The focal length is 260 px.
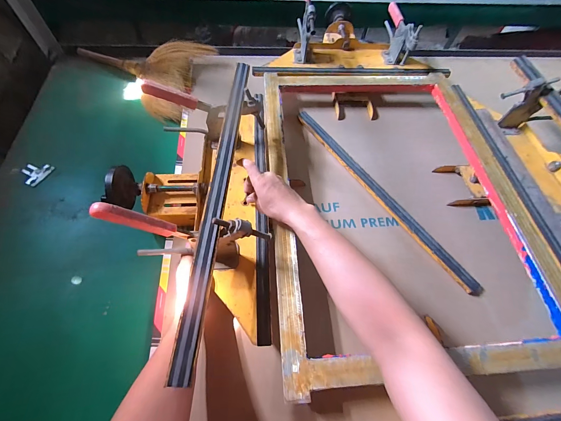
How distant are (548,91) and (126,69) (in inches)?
44.29

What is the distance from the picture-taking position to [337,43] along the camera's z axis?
82.3 centimetres

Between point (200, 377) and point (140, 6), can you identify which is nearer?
point (200, 377)

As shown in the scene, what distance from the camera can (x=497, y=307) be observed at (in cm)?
53.6

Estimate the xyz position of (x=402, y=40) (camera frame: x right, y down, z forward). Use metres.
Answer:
(0.354, -0.495, 0.751)

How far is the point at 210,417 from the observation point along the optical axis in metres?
0.432

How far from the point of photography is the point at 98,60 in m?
0.836

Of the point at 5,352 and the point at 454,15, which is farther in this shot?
the point at 454,15

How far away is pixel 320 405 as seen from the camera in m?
0.447

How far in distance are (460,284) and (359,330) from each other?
339 millimetres

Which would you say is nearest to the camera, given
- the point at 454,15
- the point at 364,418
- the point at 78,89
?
the point at 364,418

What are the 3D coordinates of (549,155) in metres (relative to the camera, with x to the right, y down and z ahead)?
(0.647, -0.133, 0.632)

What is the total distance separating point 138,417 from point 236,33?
8.072ft

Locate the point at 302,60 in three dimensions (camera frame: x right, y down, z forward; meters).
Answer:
(0.066, -0.458, 0.784)

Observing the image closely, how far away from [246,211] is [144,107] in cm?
49.5

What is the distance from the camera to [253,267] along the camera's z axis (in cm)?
49.0

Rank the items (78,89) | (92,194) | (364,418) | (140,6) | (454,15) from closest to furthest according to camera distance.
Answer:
(364,418), (92,194), (78,89), (454,15), (140,6)

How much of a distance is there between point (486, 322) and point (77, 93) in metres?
1.182

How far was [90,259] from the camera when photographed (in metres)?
0.554

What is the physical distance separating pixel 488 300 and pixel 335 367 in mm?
374

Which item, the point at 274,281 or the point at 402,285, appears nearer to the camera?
the point at 274,281

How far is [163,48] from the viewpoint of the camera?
0.768 m

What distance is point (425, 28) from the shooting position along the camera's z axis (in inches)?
58.72
